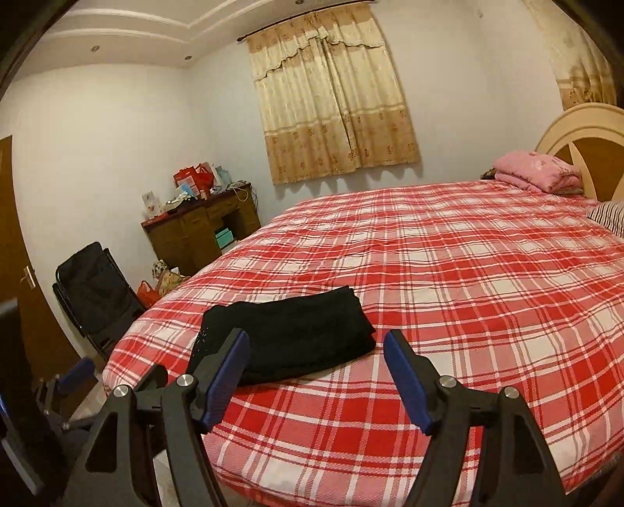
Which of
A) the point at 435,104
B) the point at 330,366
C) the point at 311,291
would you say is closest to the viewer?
the point at 330,366

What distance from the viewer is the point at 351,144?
6.901ft

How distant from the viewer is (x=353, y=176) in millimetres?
2357

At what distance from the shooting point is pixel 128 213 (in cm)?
171.8

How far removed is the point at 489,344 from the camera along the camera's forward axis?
0.26 meters

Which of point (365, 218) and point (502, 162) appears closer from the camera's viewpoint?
point (365, 218)

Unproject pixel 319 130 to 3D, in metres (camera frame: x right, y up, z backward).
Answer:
(0.043, 1.409, -2.162)

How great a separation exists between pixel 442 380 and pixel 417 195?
1.25 m

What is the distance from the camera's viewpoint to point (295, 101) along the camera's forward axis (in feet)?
6.82

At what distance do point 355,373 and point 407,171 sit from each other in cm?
235.7

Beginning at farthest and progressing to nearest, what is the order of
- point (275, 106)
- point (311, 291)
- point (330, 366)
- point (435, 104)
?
point (275, 106)
point (435, 104)
point (311, 291)
point (330, 366)

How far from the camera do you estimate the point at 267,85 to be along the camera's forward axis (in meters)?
2.05

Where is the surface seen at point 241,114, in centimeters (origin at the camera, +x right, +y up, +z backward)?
(-88.6, 184.3, -234.1)

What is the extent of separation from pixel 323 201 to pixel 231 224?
1482 millimetres

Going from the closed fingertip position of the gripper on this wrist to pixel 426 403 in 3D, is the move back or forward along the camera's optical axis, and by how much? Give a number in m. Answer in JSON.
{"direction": "back", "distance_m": 0.064}

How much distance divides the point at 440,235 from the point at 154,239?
2331mm

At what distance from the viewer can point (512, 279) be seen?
1.174ft

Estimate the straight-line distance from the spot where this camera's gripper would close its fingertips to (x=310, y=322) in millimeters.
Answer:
242

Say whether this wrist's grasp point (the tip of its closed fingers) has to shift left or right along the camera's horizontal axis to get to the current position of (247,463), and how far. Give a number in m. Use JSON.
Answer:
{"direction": "left", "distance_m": 0.083}

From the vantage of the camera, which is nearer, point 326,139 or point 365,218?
point 365,218

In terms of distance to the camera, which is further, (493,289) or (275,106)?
(275,106)

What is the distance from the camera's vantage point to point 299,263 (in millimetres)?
655

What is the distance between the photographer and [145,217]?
189.3 cm

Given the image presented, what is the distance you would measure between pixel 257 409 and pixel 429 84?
272.3cm

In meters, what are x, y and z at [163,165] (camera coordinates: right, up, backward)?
(-1.676, 1.131, -2.086)

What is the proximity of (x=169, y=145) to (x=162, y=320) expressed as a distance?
2632 millimetres

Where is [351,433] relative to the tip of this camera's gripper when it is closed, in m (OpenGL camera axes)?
(0.041, -0.155, -0.095)
